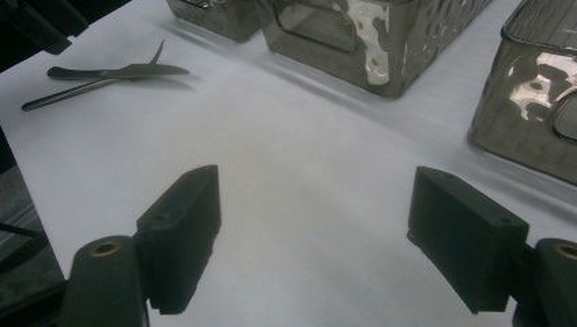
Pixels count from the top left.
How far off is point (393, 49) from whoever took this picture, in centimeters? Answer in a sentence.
The depth of point (393, 49) is 19.2 cm.
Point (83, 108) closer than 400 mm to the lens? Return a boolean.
true
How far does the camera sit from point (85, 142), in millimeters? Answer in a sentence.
The camera is separated from point (85, 142) by 281 mm.
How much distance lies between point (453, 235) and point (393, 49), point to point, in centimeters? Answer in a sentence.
From point (453, 235) to point (393, 49) it is 14.8 cm.
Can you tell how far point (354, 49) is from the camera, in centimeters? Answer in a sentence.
Measured from the camera, point (354, 49) is 21.3 cm away.
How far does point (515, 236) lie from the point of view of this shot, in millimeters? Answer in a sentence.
The estimated depth of point (515, 236) from the camera is 66 mm.
